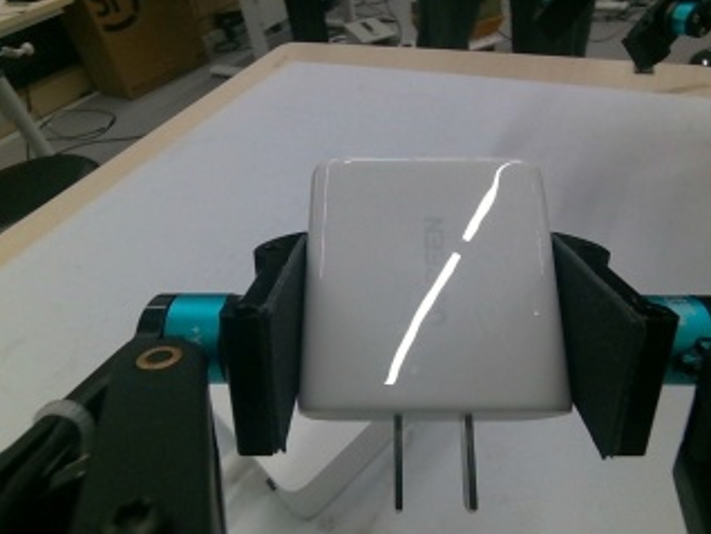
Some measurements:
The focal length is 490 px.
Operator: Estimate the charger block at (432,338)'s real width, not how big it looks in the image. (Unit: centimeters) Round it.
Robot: 5 cm.
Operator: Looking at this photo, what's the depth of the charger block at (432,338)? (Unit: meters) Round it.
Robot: 0.09 m.
